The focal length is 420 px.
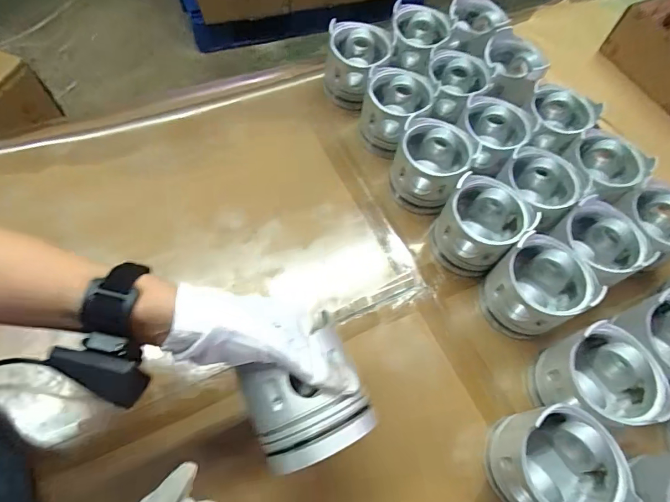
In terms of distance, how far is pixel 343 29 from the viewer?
692mm

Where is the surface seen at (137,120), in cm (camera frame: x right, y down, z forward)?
(-31.0, -20.5, 65.2)

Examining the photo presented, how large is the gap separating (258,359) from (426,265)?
332mm

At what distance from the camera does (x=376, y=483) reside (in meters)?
0.448

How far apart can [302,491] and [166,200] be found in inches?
16.25

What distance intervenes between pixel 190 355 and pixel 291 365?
0.079 m

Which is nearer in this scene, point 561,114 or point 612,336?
point 612,336

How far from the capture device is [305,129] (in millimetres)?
695

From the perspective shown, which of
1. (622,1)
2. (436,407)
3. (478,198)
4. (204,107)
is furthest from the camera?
(622,1)

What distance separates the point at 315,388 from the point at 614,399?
0.374 m

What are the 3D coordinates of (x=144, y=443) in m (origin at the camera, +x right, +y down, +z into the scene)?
(-0.209, 0.210, 0.455)

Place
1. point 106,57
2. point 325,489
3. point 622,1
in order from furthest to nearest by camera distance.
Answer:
point 106,57 > point 622,1 > point 325,489

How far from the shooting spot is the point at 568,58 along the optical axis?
0.823 metres

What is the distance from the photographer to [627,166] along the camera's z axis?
0.617 meters

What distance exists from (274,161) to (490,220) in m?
0.334

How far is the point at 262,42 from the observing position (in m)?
2.174

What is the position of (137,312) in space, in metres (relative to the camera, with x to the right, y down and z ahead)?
(-0.145, 0.045, 0.305)

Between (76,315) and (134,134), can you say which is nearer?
(76,315)

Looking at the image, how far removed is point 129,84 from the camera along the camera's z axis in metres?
2.241

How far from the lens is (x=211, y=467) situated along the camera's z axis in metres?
0.447

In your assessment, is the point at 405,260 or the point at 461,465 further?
the point at 405,260

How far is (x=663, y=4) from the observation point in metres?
0.748

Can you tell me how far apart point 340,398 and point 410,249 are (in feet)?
1.031
